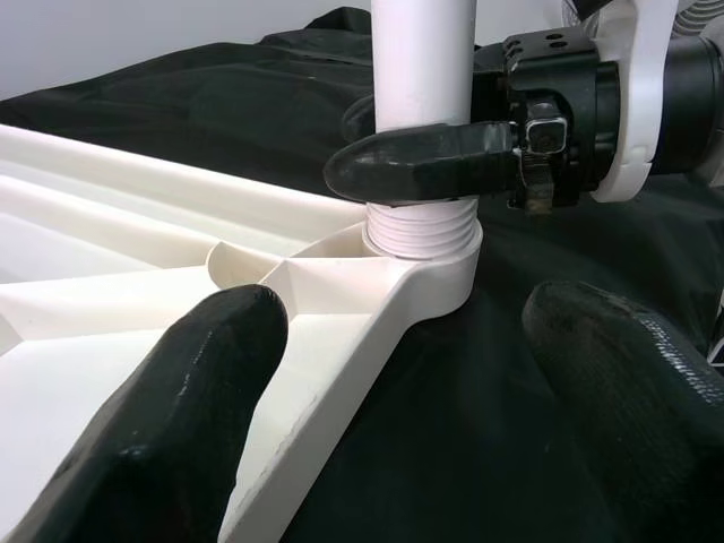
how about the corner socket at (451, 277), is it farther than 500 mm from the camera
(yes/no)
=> No
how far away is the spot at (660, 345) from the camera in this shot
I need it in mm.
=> 67
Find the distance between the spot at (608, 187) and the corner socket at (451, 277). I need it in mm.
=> 70
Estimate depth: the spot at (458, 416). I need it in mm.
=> 175
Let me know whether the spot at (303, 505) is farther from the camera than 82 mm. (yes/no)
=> Yes
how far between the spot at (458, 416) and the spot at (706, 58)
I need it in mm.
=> 146
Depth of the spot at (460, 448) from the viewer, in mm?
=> 164
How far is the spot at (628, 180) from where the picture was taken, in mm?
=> 155
